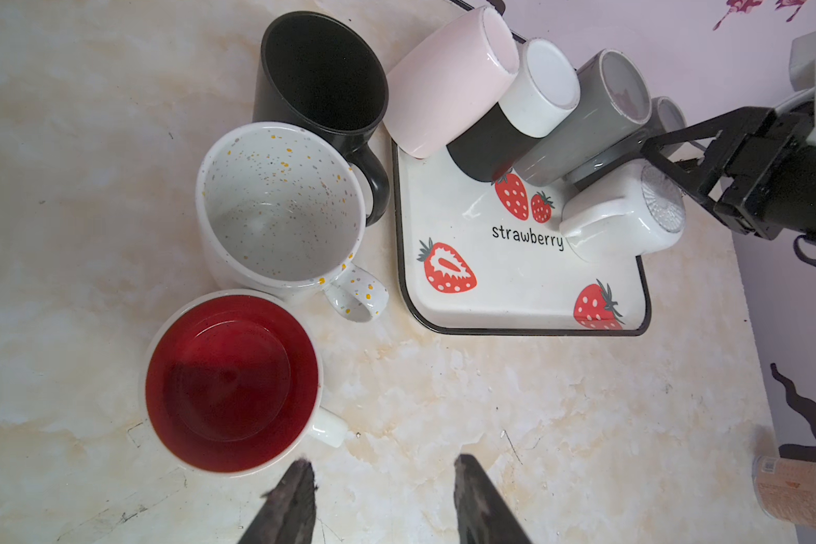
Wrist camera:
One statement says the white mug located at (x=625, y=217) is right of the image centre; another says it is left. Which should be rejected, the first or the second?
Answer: the second
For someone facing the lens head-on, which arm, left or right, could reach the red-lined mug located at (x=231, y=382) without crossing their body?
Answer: right
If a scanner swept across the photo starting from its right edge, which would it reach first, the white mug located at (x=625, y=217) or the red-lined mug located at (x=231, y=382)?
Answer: the white mug
